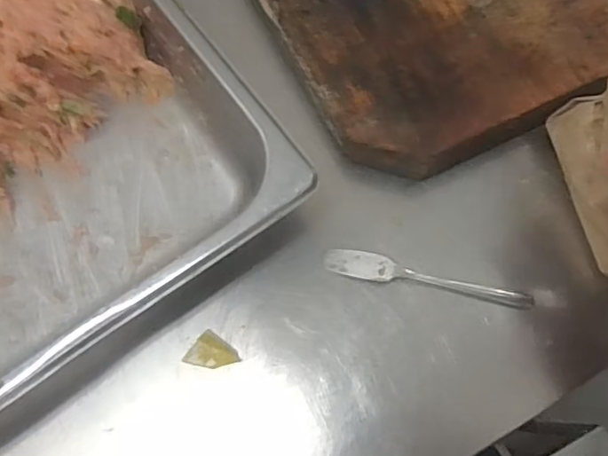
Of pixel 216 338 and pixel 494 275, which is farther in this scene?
pixel 494 275

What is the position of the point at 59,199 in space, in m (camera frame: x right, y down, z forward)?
(-0.172, -0.020, 0.407)

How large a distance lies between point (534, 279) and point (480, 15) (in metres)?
0.191

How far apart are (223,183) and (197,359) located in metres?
0.121

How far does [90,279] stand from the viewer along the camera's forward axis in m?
0.385

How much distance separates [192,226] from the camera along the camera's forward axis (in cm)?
40.0

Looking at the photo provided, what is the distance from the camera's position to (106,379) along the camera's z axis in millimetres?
372

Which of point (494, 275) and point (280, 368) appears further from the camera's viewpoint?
point (494, 275)

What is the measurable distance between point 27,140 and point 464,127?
30.2 centimetres

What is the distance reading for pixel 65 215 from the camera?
1.320ft

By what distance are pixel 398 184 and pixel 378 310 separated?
0.092m

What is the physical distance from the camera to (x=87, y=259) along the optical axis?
390mm

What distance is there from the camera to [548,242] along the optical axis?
410 millimetres

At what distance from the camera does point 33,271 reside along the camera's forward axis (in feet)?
1.291

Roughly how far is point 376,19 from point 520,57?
102 millimetres

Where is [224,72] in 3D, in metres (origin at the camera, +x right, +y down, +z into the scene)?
(-0.050, -0.098, 0.365)

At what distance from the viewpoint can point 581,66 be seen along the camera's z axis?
39.7 centimetres

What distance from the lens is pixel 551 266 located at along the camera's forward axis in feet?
1.345

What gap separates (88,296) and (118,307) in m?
0.074

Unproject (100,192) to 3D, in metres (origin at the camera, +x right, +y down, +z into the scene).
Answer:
(-0.143, -0.025, 0.409)
